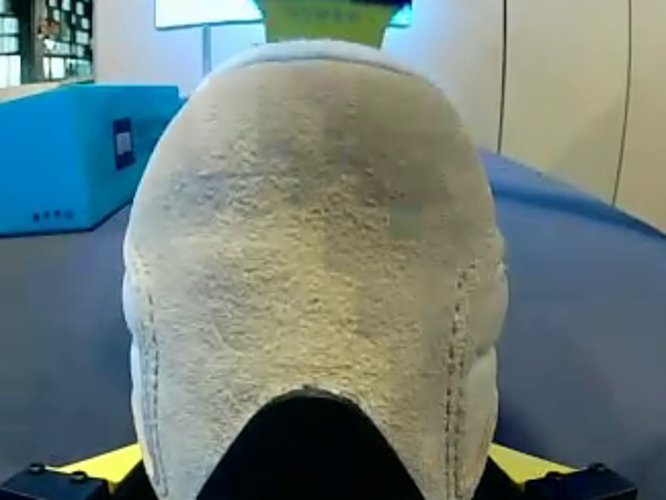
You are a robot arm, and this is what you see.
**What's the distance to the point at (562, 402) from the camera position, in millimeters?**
161 mm.

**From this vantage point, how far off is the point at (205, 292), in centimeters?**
7.1 cm.

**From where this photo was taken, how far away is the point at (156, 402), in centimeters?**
7.3 cm.

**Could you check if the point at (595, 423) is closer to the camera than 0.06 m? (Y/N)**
N.

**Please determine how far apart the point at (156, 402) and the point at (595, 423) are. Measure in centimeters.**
16.7 cm.

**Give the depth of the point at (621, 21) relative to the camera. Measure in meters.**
1.801 m.

